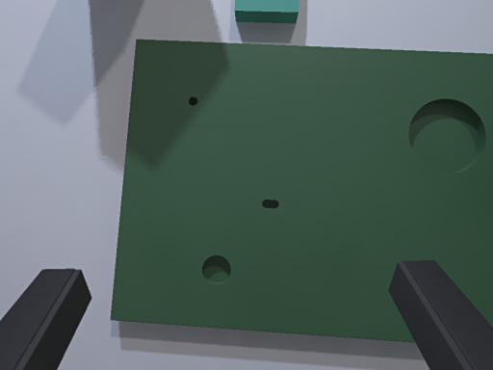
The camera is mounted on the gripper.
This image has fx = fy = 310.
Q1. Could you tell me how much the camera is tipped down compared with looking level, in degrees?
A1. 85°

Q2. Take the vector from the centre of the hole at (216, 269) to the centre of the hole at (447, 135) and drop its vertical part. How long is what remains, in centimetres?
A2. 12.5 cm

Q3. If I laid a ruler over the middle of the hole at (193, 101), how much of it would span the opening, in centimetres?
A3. 0.5 cm

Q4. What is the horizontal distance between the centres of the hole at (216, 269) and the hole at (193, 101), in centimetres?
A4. 8.1 cm

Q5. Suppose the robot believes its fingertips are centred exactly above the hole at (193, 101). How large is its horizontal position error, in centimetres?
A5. 7.8 cm

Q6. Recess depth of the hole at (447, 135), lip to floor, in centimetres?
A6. 0.5 cm

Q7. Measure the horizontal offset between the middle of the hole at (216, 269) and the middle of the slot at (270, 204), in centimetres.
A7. 3.9 cm

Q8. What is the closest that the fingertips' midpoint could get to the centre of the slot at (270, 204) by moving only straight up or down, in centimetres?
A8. 2.6 cm

